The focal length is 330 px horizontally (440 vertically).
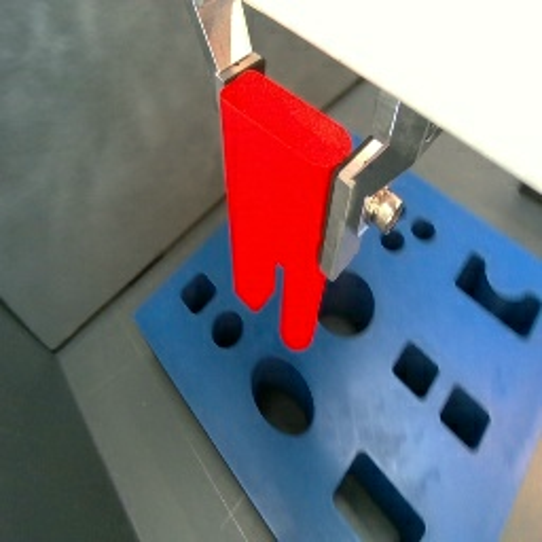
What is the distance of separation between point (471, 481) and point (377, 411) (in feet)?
0.176

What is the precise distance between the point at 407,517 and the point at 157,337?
17.8cm

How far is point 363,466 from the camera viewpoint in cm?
20.5

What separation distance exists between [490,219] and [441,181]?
0.055m

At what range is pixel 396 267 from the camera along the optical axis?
244mm

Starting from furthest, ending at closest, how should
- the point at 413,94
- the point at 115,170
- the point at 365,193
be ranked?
the point at 115,170
the point at 365,193
the point at 413,94

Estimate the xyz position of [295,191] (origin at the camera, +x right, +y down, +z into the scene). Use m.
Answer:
(0.011, -0.023, 0.123)

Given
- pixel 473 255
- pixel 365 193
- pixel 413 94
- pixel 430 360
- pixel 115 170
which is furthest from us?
pixel 115 170

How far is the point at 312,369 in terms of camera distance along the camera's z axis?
214 mm

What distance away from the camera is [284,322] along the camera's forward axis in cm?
17.9

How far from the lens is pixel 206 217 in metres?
0.345

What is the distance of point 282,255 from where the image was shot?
14.9 centimetres

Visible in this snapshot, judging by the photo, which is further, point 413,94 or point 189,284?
point 189,284

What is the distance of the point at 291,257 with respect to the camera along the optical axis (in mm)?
146

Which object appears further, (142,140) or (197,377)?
(142,140)

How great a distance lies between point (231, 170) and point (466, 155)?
0.329 metres

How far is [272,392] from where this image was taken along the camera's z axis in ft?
0.841

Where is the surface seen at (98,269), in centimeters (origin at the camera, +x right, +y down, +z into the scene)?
(-14.9, -0.2, 29.5)

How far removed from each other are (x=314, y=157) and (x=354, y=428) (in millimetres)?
134

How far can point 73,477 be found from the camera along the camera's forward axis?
0.211 metres

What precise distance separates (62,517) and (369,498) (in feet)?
0.623

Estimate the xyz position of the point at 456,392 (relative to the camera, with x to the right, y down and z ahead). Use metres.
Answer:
(0.121, 0.056, 0.207)
